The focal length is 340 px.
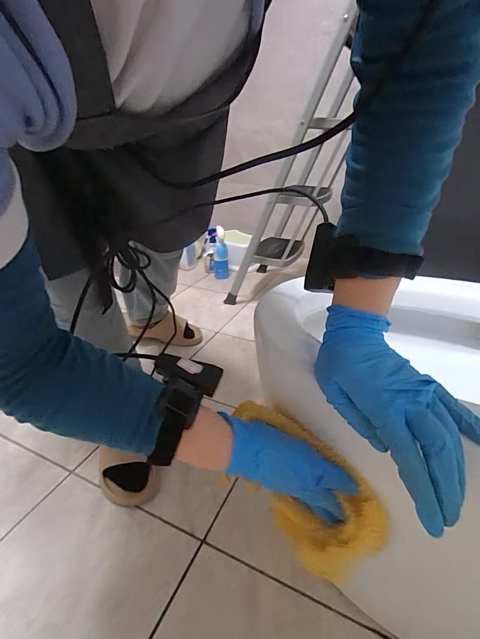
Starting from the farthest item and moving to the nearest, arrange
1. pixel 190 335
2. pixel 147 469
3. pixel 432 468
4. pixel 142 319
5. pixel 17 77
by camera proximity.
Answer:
pixel 190 335 → pixel 142 319 → pixel 147 469 → pixel 432 468 → pixel 17 77

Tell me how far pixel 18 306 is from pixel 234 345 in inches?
35.17

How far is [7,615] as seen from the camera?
46.2 cm

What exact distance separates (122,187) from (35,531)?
57.8cm

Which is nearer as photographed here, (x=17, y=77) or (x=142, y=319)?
(x=17, y=77)

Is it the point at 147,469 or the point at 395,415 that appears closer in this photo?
the point at 395,415

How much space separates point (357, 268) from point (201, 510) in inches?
20.62

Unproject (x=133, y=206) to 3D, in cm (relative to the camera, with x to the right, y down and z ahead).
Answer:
(-15.8, -16.7, 49.6)

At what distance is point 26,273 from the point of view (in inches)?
8.73

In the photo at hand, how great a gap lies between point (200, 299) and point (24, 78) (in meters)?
1.205

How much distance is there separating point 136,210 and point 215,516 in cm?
53.1

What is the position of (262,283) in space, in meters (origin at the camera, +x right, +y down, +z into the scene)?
(0.104, -0.170, 1.577)

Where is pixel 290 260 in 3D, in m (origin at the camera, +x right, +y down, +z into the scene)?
(0.192, -0.222, 1.273)

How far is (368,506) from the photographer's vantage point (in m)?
0.312

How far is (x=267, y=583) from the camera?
499 millimetres

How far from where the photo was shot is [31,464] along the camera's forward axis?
26.66 inches

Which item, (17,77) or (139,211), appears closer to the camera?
(17,77)

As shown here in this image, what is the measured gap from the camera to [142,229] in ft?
1.691

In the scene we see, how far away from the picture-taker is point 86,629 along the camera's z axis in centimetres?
45.3

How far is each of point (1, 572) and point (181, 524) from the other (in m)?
0.272

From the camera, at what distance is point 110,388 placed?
285mm

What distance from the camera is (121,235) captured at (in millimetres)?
487

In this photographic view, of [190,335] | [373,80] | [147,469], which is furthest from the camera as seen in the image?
[190,335]
